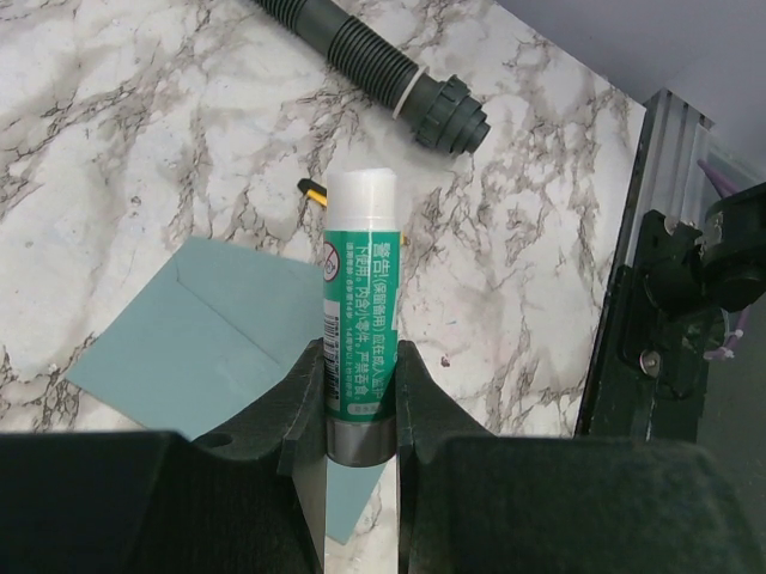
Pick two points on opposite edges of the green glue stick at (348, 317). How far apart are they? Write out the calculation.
Actual span ≈ 1.8 cm
Opposite edges: (323, 317), (395, 317)
Apparent span = 395 - 323 = 72 px
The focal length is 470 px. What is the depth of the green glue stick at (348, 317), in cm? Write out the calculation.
Distance from the camera = focal length · actual span / apparent span = 470 · 1.8 / 72 = 11.8 cm
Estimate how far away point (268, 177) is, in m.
0.399
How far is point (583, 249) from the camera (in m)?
0.500
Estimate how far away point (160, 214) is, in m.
0.358
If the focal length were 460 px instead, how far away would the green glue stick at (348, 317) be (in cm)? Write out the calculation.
Distance from the camera = focal length · actual span / apparent span = 460 · 1.8 / 72 = 11.5 cm
